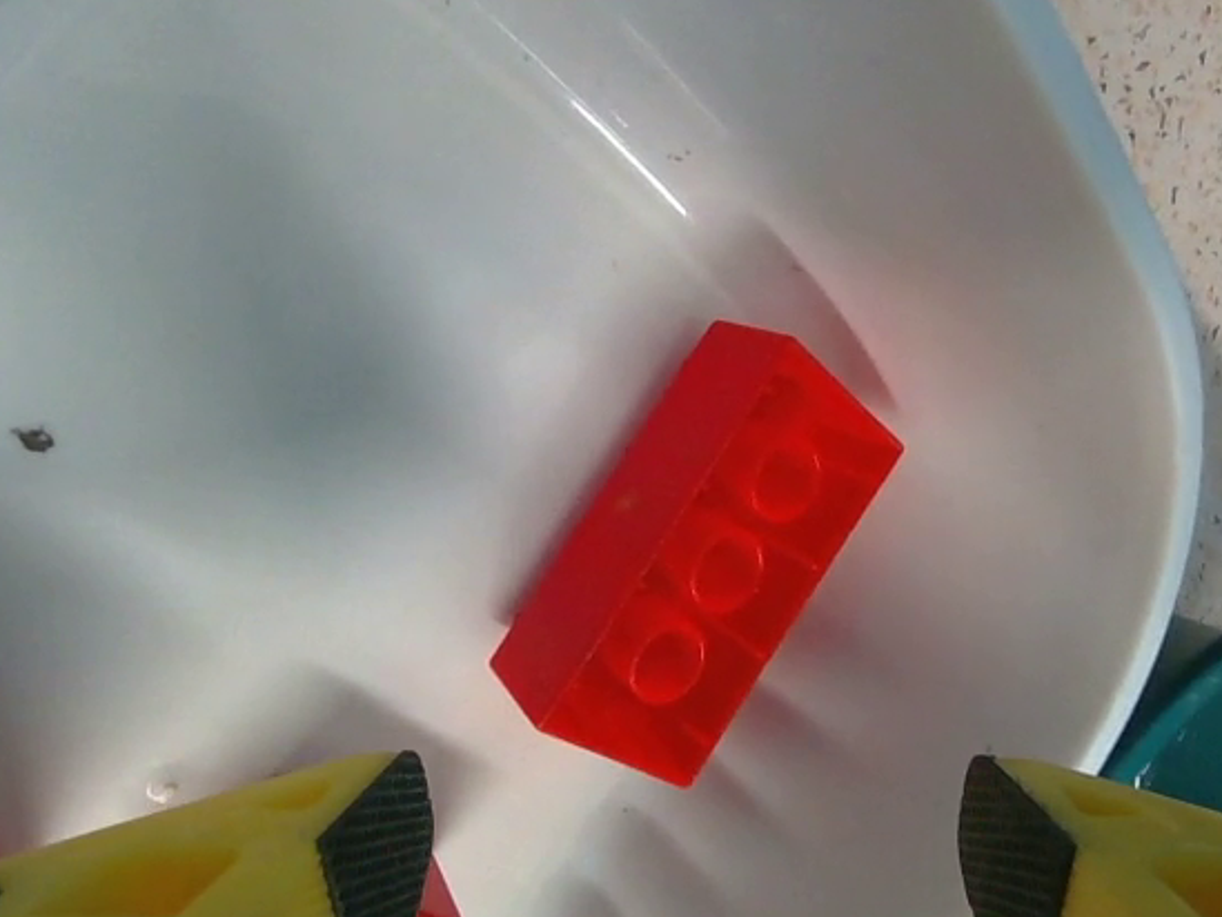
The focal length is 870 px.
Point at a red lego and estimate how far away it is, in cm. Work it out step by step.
Position in the image: (646, 633)
Endpoints: (575, 743), (816, 363)
Apparent size = √((816 - 575)² + (743 - 363)²) = 450 px
Actual size ≈ 6.3 cm
Depth = focal length × actual size / apparent size = 870 × 6.3 / 450 = 12.2 cm
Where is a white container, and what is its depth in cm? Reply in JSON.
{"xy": [355, 237], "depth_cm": 11.0}
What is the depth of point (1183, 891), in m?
0.069
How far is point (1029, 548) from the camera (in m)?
0.124
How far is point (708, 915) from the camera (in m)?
0.146
